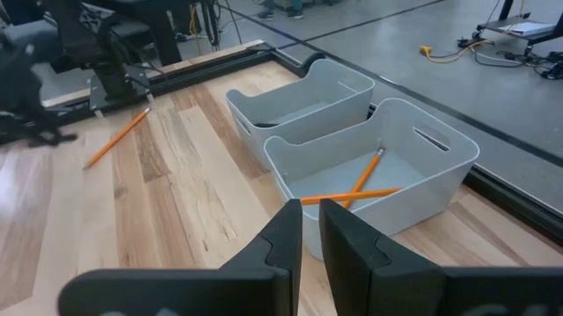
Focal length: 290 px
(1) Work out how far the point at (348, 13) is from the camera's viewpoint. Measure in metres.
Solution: 4.030 m
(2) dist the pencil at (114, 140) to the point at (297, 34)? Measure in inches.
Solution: 136.7 in
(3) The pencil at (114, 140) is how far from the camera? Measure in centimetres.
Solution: 51.4 cm
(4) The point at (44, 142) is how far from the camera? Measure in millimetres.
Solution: 359 mm
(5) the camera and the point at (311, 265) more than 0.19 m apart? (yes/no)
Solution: yes
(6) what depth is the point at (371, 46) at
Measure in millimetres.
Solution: 3036 mm
